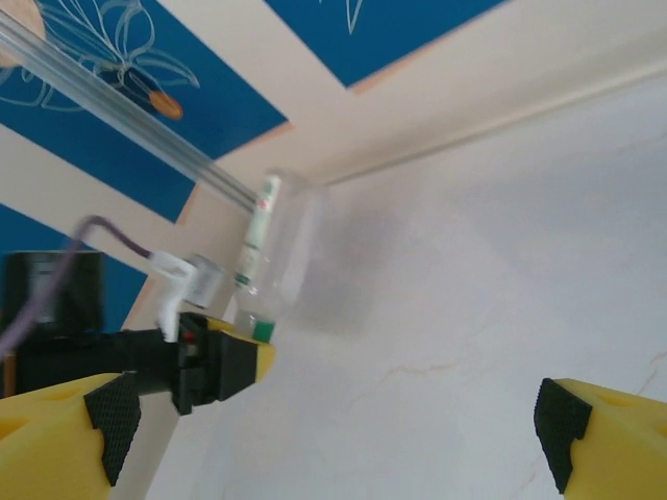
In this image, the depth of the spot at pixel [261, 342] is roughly 0.391 metres.
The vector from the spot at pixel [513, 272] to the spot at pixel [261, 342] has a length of 0.247 metres.
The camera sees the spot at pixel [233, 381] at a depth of 0.362 metres.
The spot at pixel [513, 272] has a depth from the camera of 0.381 metres.
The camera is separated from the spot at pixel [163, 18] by 0.523 metres.
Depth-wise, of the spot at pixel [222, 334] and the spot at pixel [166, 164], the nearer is the spot at pixel [222, 334].
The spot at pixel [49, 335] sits 0.303 metres from the camera.
